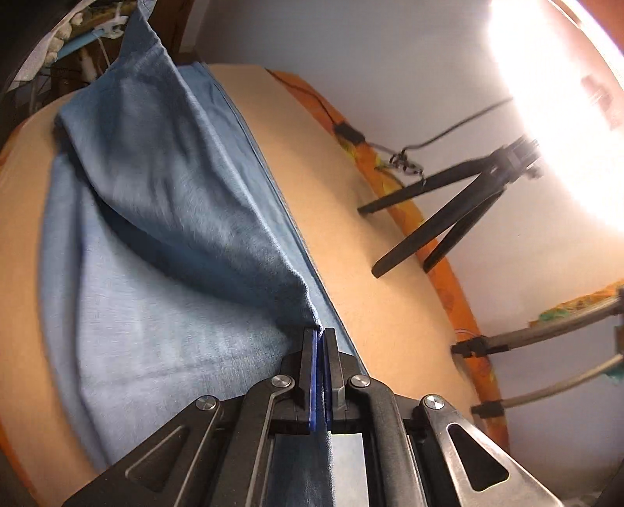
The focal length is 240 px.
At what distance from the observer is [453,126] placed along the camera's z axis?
25.0 centimetres

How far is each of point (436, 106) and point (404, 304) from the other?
11.10 inches

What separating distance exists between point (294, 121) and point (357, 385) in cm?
34.9

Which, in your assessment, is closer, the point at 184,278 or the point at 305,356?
the point at 305,356

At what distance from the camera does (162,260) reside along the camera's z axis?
0.496 feet

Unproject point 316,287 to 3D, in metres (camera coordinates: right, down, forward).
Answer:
(0.005, 0.019, 0.212)

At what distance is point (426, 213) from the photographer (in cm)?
34.4

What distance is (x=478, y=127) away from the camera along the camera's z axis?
8.75 inches

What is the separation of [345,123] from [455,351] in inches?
15.05

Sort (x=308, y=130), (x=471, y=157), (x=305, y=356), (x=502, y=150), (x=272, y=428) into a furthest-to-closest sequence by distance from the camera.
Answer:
1. (x=308, y=130)
2. (x=471, y=157)
3. (x=502, y=150)
4. (x=305, y=356)
5. (x=272, y=428)

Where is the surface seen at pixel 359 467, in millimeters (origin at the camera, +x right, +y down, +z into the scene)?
(44, 179, 154)

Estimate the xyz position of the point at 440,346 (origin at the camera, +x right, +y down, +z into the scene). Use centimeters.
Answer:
(16.2, 10.0, 25.8)

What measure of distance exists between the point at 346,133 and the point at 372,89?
9.8 centimetres

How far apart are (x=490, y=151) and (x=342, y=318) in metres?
0.292

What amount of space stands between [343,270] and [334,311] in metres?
0.045

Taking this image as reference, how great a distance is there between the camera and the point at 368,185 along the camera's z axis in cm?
31.6

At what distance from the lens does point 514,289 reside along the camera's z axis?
10.06 inches

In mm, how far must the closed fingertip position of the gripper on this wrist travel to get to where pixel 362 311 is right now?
107

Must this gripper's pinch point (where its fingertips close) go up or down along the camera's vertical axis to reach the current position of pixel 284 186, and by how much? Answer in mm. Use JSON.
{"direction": "up", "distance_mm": 121}

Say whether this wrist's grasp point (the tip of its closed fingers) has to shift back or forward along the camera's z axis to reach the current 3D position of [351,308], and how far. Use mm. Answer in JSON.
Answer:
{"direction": "forward", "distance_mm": 91}

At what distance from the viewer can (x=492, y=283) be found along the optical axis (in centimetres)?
28.6

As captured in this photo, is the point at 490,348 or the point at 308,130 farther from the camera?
the point at 308,130

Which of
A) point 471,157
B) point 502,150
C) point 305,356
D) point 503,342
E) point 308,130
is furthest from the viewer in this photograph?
point 308,130

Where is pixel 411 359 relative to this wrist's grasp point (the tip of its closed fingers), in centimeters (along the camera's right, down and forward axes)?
(10.7, 6.4, 9.9)

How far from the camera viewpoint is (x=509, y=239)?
9.68 inches

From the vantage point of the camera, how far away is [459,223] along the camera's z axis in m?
0.223
